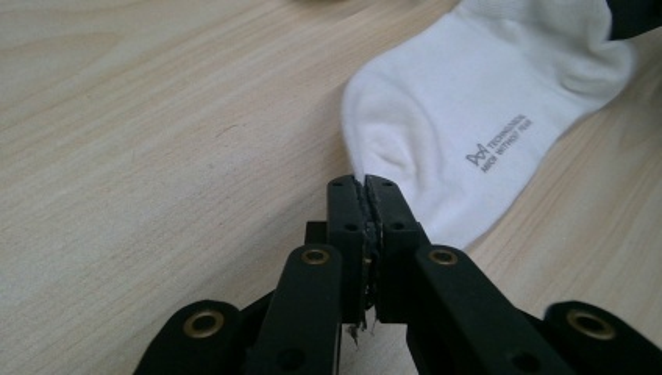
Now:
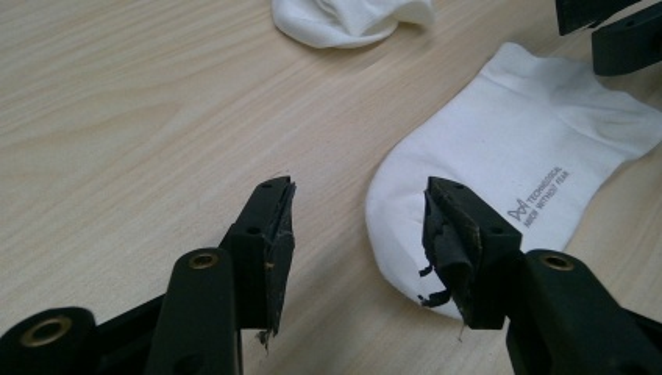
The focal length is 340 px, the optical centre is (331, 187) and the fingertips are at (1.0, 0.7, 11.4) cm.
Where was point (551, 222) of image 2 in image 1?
[509, 168]
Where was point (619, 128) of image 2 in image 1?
[583, 80]
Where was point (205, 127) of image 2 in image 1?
[150, 66]
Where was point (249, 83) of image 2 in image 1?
[208, 20]
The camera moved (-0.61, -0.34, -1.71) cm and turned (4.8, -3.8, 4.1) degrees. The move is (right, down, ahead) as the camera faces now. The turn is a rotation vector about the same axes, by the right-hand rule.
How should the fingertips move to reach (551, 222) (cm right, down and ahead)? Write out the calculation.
Match in image 1: (509, 168)
Lens distortion: too large to triangulate
Depth ~ 15.1 cm
Right of the camera = (x - centre x) * depth / focal length = (551 - 331) * 15.1 / 340 = 9.8 cm
Down from the camera = (y - centre y) * depth / focal length = (222 - 187) * 15.1 / 340 = 1.6 cm
Offset = (right, down, depth) - fingertips = (9.8, 1.6, 15.1) - (1.0, 0.7, 11.4) = (8.8, 0.9, 3.7) cm
Between the fingers? no
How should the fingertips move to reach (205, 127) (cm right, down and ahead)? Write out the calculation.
Match in image 1: (150, 66)
Lens distortion: small
Corrected for the turn = (150, 66) rotated by (-4.8, 3.8, -4.1) degrees = (175, 112)
Disparity in x = 175 - 205 = -30 px
Pixels from centre = 175 - 331 = -156 px
Depth = (focal length * move right - pixels from centre * move ahead) / disparity = (340 * (-0.61) - (-156) * (-1.71)) / (-30) = (-207.4 - 266.76) / (-30) = -474.16 / (-30) = 15.8 cm
Right of the camera = (x - centre x) * depth / focal length = (205 - 331) * 15.8 / 340 = -5.9 cm
Down from the camera = (y - centre y) * depth / focal length = (127 - 187) * 15.8 / 340 = -2.8 cm
Offset = (right, down, depth) - fingertips = (-5.9, -2.8, 15.8) - (1.0, 0.7, 11.4) = (-6.9, -3.5, 4.4) cm
Between the fingers? no
